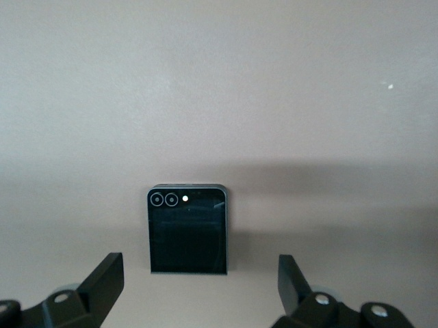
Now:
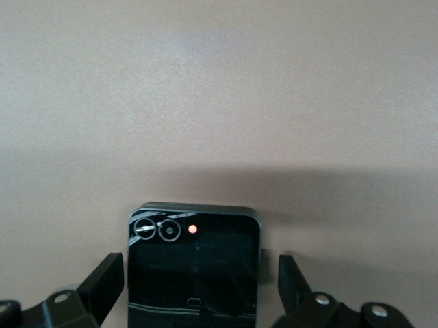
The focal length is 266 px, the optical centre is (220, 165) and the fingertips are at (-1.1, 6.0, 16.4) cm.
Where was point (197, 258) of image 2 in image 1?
[189, 216]
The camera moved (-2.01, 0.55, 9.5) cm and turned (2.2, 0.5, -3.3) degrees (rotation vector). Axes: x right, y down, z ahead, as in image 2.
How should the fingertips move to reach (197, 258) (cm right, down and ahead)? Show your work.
Match in image 1: (189, 216)
Lens distortion: small
With the camera's turn undone = (189, 216) rotated by (-2.2, -0.5, 3.3) degrees = (183, 225)
Parallax in y = 225 - 258 = -33 px
Pixels from centre = 225 - 165 = 60 px
Depth = (focal length · move down - pixels from centre · move ahead) / parallax = (266 · 0.55 - 60 · 9.5) / (-33) = (146.3 - 570) / (-33) = -423.7 / (-33) = 12.8 cm
Right of the camera = (x - centre x) · depth / focal length = (197 - 220) · 12.8 / 266 = -1.1 cm
Down from the camera = (y - centre y) · depth / focal length = (258 - 165) · 12.8 / 266 = 4.5 cm
Offset = (right, down, depth) - fingertips = (-1.1, 4.5, 12.8) - (-1.1, 6.0, 16.4) = (0.0, -1.5, -3.6) cm
If I closed now, would that point be between the fingertips? no
